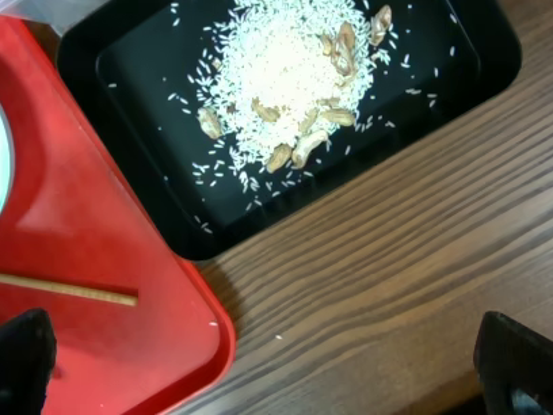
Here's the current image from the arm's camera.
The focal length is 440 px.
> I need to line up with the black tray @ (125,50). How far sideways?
Left by 10.8 cm
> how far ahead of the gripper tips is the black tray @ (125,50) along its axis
27.0 cm
